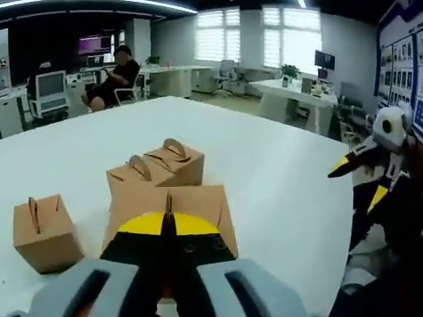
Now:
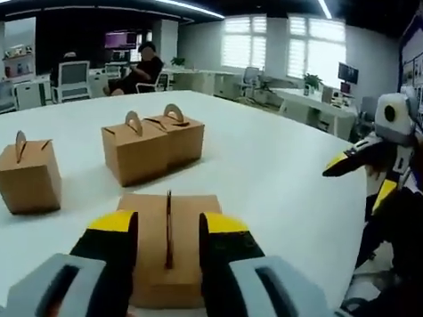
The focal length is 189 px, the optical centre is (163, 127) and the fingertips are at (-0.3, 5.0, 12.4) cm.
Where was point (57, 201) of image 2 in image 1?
[80, 252]
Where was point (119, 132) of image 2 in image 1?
[128, 178]
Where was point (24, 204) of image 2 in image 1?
[50, 264]
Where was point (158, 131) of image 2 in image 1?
[165, 171]
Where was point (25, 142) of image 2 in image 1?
[35, 203]
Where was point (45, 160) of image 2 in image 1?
[66, 226]
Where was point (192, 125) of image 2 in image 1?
[194, 157]
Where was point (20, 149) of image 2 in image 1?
[34, 214]
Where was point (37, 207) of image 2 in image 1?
[63, 263]
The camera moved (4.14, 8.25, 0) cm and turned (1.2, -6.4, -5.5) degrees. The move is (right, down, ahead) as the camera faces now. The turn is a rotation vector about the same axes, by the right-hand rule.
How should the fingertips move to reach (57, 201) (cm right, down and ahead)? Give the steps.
Match in image 1: (80, 252)
Lens distortion: too large to triangulate
Depth ≈ 24.0 cm
Right of the camera ≈ -16.4 cm
Down from the camera ≈ 11.4 cm
From the fingertips = (right, down, depth) − fingertips = (-16.4, 11.4, 24.0) − (-0.3, 5.0, 12.4) = (-16.1, 6.4, 11.6) cm
Between the fingers? no
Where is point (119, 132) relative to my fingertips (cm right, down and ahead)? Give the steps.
Match in image 1: (128, 178)
Lens distortion: small
Corrected for the turn = (128, 178) rotated by (-1.2, 6.4, 5.5) degrees = (144, 179)
Shift in y = 179 − 132 = 47 px
Pixels from centre = 179 − 127 = 52 px
Depth = (focal length × move down − pixels from centre × move ahead) ÷ shift = (189 × 8.25 − 52 × 0) ÷ 47 = (1559.25 − 0) ÷ 47 = 1559.25 ÷ 47 = 33.2 cm
Right of the camera ≈ -7.9 cm
Down from the camera ≈ 0.9 cm
From the fingertips = (right, down, depth) − fingertips = (-7.9, 0.9, 33.2) − (-0.3, 5.0, 12.4) = (-7.6, -4.1, 20.8) cm
Between the fingers? no
